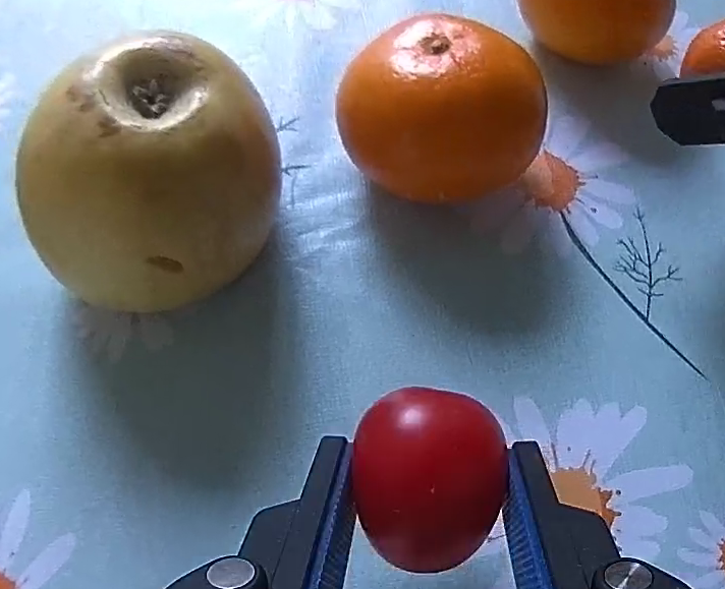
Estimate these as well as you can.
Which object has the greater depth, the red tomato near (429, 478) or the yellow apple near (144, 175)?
The yellow apple is further.
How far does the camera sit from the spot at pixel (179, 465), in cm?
Looks like 15.1 cm.
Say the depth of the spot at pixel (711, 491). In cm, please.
Around 14.3 cm.
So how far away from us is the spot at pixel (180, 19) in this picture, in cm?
22.8 cm from the camera.
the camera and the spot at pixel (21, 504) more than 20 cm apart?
no
